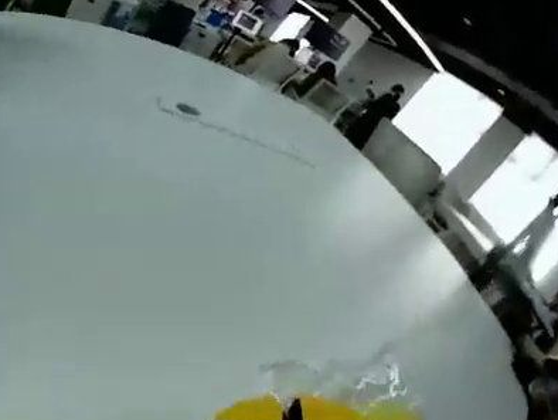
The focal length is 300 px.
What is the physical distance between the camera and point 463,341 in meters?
0.344

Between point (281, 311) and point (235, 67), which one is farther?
point (235, 67)

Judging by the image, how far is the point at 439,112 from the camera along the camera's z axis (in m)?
4.540

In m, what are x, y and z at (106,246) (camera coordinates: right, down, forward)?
(-0.104, 0.018, 0.159)

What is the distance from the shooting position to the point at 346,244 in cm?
34.9

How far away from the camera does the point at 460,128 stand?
4245 millimetres

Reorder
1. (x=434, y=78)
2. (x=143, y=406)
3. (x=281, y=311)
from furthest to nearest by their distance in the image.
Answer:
(x=434, y=78), (x=281, y=311), (x=143, y=406)

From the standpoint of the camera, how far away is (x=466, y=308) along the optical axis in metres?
0.462

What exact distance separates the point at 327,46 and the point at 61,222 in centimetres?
367.6

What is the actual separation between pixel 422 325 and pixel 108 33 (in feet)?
2.904

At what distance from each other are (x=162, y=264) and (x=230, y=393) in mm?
88

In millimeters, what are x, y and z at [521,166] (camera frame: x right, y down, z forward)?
(3630, -826, 3428)

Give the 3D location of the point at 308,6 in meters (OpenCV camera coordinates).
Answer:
(0.592, -4.853, 5.879)

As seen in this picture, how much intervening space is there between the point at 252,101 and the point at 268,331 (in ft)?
1.977

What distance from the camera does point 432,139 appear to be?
15.030ft

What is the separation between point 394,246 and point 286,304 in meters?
0.307

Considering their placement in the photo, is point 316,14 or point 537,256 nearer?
point 537,256

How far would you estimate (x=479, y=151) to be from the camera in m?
3.972

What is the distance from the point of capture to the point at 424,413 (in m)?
0.187

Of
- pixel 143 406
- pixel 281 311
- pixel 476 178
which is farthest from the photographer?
pixel 476 178

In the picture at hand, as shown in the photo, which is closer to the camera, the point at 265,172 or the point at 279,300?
the point at 279,300

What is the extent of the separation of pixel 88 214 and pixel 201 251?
84 millimetres

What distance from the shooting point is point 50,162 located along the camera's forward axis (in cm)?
17.8
